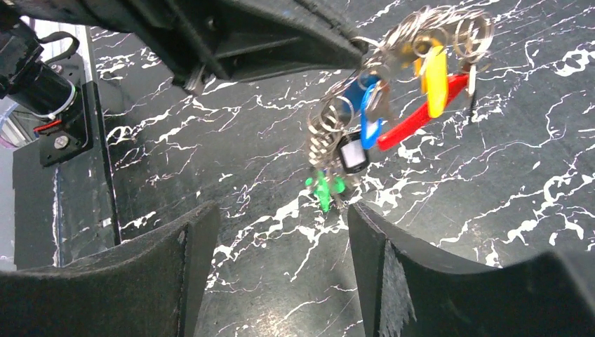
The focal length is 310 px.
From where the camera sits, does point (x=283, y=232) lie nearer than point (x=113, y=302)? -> No
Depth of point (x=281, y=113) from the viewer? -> 36.1 cm
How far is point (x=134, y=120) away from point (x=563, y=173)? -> 48.1 cm
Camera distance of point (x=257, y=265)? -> 29.1 cm
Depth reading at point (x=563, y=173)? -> 27.5 cm
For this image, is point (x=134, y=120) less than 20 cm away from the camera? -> No
